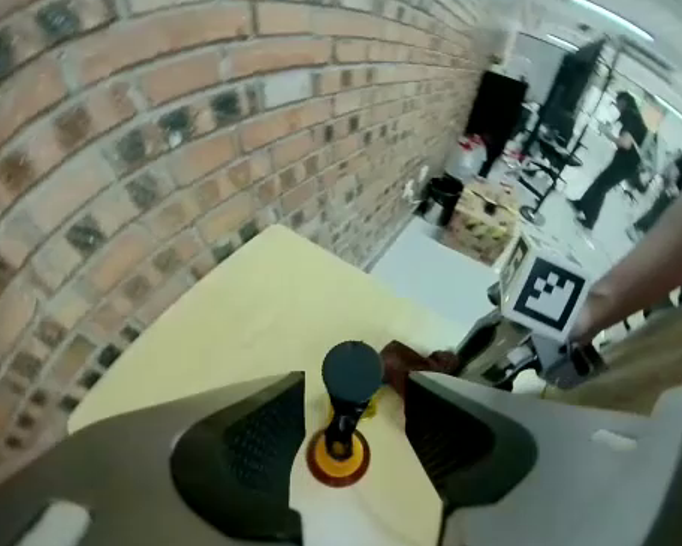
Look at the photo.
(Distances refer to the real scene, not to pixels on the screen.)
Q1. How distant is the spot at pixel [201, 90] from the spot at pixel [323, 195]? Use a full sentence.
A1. Measured point to point, the spot at pixel [323, 195] and the spot at pixel [201, 90] are 40.3 cm apart.

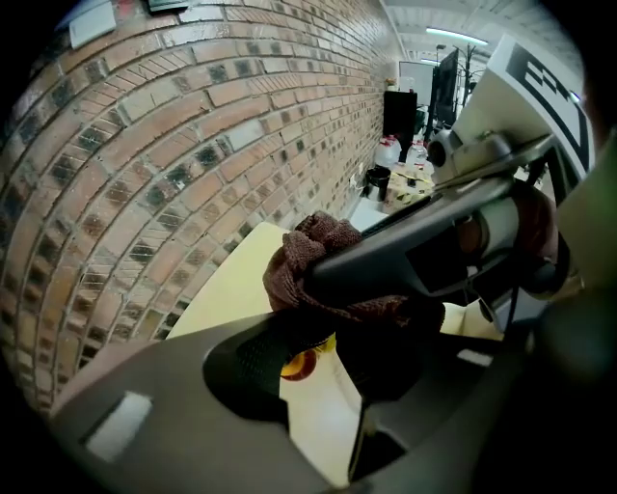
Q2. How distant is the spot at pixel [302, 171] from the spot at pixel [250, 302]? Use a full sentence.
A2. Measured point to point, the spot at pixel [250, 302] and the spot at pixel [302, 171] are 53.1 cm apart.

